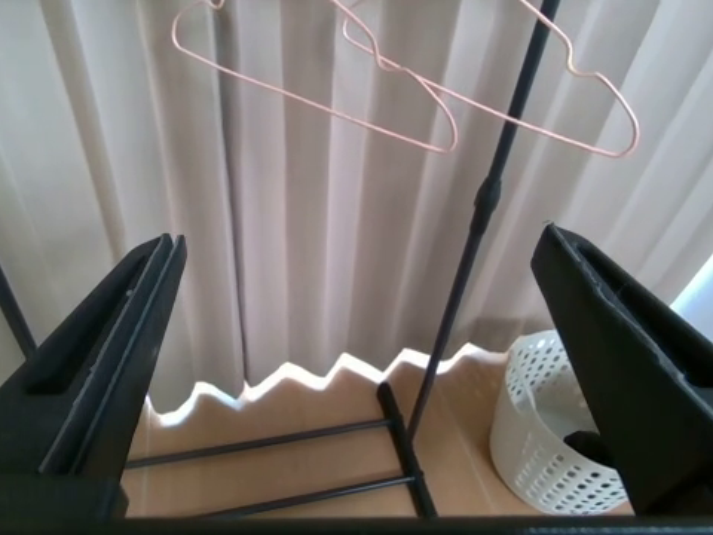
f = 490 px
Query: I need the actual distance from point 355,443 to point 467,75, not the on-screen one.
Result: Best guess: 37.6 inches.
Query: More than 70 inches between the camera and point 467,75? Answer yes or no.
Result: No.
Query: Say which is more distant from the camera: point 571,28 or point 571,207.
Result: Point 571,207.
Query: Of the two, point 192,133 and point 355,443, which one is farther back?
Result: Point 355,443.
Query: how far past point 352,70 is point 348,379, depth-wise
Result: Roughly 25.1 inches.
